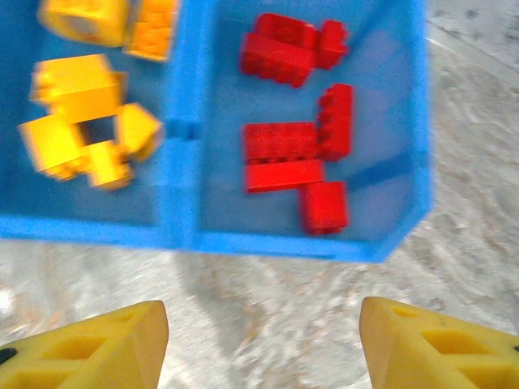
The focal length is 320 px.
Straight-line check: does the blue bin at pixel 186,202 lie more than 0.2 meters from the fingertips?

No

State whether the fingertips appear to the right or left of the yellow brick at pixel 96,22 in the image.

Right

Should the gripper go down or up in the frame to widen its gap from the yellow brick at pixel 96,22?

Down

